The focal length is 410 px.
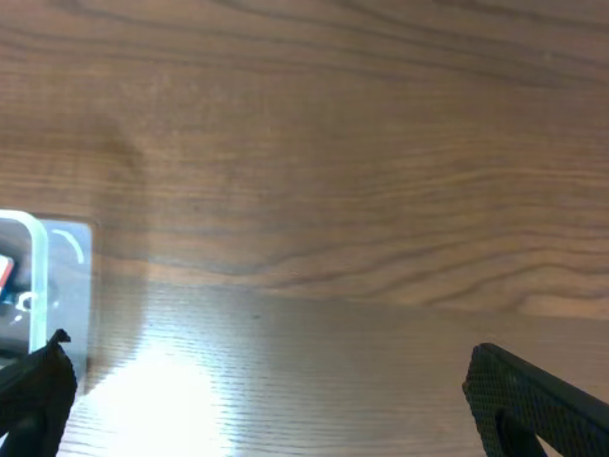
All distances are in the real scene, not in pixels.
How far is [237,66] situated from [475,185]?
0.743 feet

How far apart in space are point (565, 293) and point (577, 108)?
156 mm

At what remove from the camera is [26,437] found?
7.9 centimetres

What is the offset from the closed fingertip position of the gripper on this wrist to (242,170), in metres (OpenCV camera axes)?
(-0.045, -0.084, 0.259)

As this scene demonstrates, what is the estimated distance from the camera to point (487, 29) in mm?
357

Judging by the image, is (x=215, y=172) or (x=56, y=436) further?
(x=215, y=172)

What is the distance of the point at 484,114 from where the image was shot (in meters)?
0.360

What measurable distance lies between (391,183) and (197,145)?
0.170 meters

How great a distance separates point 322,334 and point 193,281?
0.122m

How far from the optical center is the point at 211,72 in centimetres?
35.0

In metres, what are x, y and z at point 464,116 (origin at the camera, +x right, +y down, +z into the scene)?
(0.134, -0.095, 0.359)

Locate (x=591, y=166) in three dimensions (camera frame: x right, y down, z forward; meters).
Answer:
(0.239, -0.052, 0.364)

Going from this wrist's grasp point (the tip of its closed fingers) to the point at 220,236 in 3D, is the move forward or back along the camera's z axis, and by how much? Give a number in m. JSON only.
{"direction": "forward", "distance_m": 0.260}

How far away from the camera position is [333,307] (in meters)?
0.360

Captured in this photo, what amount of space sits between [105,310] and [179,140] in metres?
0.165

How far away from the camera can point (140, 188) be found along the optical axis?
351 millimetres

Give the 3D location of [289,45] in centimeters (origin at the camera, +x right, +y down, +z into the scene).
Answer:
(-1.3, -15.7, 35.2)

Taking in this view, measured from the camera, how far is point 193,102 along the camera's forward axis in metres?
0.350

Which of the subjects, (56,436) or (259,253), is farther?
(259,253)

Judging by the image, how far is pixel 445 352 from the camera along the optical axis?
1.198 ft

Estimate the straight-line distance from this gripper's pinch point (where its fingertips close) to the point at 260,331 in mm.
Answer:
272

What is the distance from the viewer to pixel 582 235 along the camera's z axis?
0.366m

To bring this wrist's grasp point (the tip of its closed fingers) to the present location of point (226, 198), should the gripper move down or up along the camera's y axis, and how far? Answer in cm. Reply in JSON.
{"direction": "up", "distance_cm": 6.0}

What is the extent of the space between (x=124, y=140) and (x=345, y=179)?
0.196 metres
